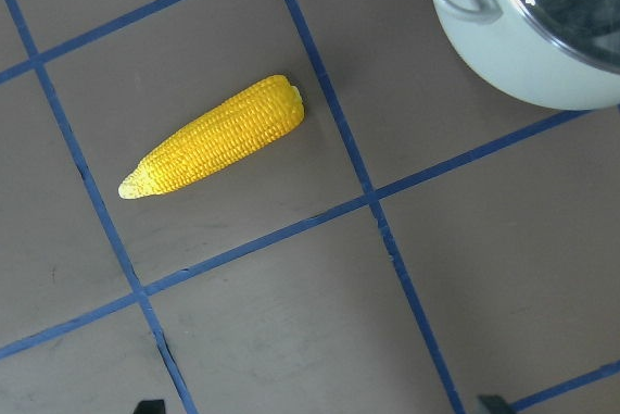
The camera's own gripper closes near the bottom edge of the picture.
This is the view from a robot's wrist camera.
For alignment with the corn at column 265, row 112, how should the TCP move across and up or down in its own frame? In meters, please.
0.02 m to the left, 0.13 m up

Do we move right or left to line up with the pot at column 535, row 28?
right

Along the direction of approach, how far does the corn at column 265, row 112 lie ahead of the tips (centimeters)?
28 cm

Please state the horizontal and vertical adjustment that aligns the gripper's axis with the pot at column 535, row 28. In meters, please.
0.15 m to the right, 0.17 m up

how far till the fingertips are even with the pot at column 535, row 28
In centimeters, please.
18 cm

